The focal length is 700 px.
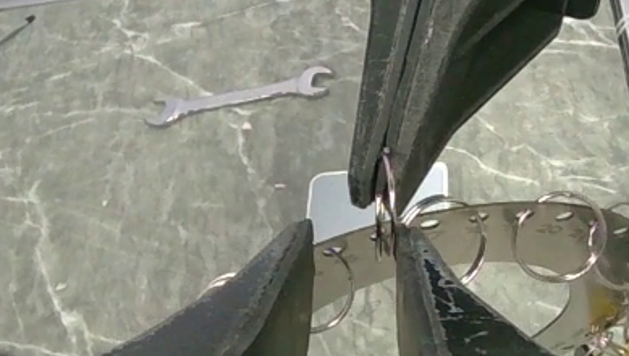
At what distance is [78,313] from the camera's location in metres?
0.551

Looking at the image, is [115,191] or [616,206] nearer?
[616,206]

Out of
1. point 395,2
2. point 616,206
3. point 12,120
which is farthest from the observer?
point 12,120

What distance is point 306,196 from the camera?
553 millimetres

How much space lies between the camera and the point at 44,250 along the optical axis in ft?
1.955

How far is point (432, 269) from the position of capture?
0.367 ft

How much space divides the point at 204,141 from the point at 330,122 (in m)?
0.112

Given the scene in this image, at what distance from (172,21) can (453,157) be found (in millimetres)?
342

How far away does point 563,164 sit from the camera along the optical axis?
50.7cm

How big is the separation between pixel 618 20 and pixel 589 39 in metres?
0.032

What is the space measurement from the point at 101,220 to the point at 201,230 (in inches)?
3.68

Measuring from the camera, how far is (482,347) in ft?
0.269

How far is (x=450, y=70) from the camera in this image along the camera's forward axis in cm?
15.2

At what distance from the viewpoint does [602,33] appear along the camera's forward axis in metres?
0.565

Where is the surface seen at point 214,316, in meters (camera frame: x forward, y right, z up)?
(0.095, -0.013, -0.018)

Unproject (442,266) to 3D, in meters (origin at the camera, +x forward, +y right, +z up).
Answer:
(0.117, 0.022, -0.015)

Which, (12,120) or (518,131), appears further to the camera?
(12,120)

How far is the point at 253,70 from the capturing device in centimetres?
64.8

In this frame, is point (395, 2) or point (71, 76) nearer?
point (395, 2)

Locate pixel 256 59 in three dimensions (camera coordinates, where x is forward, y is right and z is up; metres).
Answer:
(0.656, -0.052, 0.111)

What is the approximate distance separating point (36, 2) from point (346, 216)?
0.494 metres

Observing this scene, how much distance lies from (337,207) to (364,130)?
361 millimetres

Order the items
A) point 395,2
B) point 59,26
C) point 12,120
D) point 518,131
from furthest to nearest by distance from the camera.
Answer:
point 59,26, point 12,120, point 518,131, point 395,2
